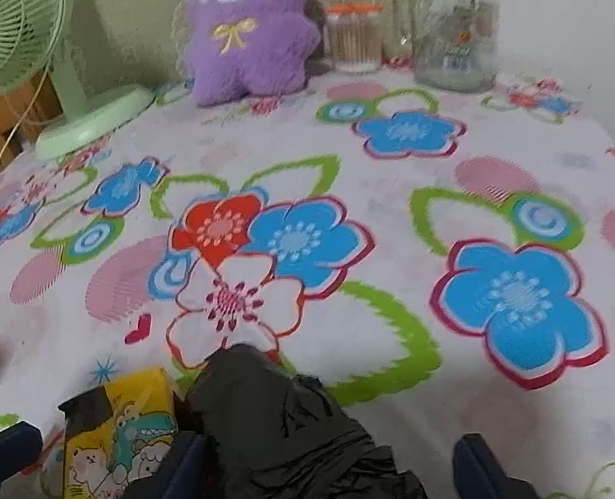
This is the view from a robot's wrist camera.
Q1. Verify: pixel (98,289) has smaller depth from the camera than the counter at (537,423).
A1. nope

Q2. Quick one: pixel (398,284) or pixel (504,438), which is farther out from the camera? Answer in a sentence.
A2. Pixel (398,284) lies farther out.

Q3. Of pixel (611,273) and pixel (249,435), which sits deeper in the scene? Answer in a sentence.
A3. Pixel (611,273) is the farther one.

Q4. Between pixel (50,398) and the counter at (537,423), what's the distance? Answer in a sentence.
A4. My estimate is 8.3 in.

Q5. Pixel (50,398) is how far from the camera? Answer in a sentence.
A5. Its depth is about 6.4 in.

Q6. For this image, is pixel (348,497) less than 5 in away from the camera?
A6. yep

